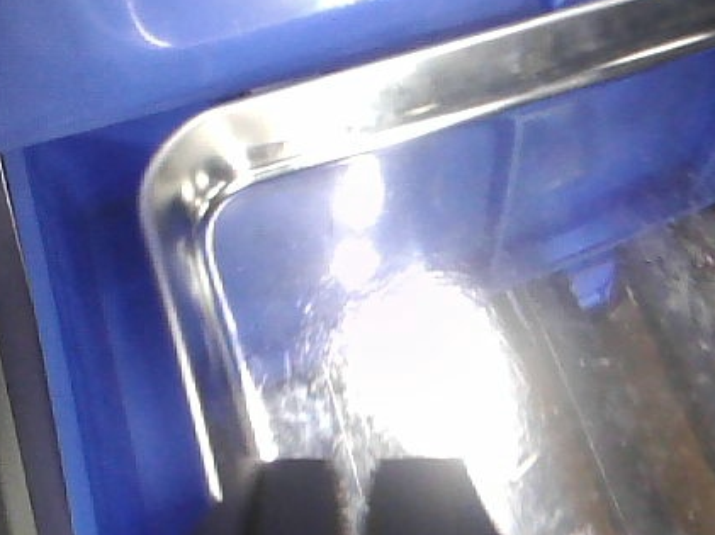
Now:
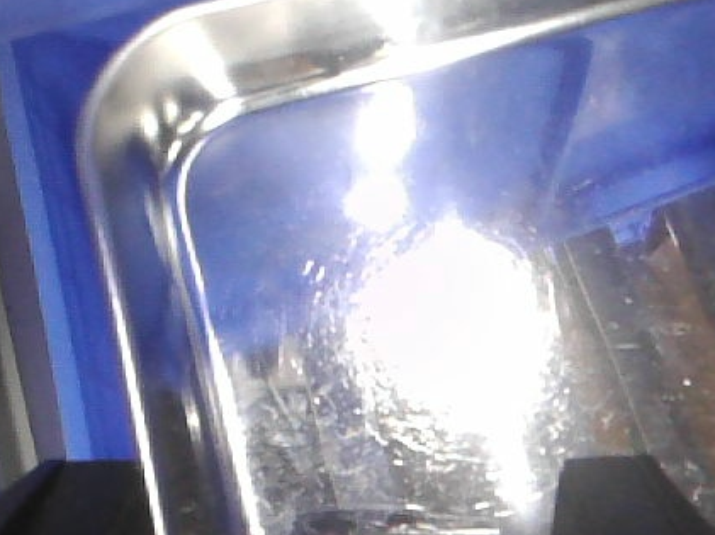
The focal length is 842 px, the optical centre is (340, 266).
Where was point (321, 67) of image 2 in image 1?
[306, 148]
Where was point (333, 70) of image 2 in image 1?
[315, 150]
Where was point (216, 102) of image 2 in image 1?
[235, 174]
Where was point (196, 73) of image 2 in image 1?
[222, 153]
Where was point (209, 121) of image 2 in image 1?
[230, 187]
